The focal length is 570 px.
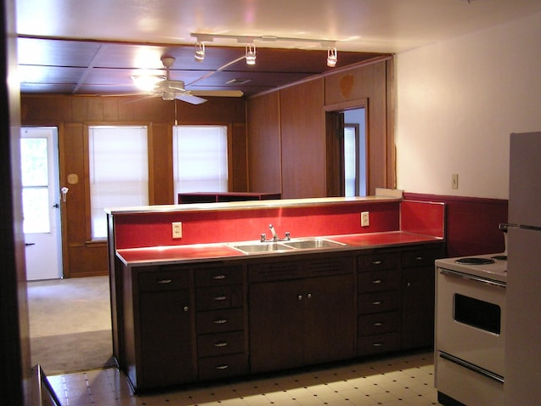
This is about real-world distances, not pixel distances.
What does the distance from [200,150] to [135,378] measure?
4840mm

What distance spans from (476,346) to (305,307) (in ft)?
3.95

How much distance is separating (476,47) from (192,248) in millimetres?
2475

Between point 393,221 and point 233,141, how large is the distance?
386 centimetres

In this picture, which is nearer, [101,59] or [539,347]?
[539,347]

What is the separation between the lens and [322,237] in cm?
452

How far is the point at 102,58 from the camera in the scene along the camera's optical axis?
490 centimetres

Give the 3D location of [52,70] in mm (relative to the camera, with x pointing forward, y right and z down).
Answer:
(5520, -2128, -1296)

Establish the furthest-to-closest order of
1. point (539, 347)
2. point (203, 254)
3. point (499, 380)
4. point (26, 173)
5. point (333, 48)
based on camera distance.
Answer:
point (26, 173) > point (333, 48) > point (203, 254) > point (499, 380) > point (539, 347)

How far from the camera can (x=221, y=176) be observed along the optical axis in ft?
26.8

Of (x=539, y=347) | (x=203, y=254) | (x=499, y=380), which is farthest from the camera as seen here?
(x=203, y=254)

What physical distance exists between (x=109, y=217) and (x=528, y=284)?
2.79 metres

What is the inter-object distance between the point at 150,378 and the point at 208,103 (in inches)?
202

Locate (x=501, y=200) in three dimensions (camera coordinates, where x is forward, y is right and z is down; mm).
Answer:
(3821, 1560, -14)

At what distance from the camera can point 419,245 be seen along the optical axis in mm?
4242

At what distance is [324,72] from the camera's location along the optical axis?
581 centimetres

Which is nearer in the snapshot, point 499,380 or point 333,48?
point 499,380

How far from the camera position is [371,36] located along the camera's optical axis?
4.18 metres

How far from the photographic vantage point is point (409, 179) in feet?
15.5

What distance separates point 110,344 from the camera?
467 centimetres

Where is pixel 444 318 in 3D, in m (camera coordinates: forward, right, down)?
(3.37, 1.04, 0.69)

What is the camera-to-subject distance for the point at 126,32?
402 centimetres

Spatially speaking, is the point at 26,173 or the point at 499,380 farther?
the point at 26,173
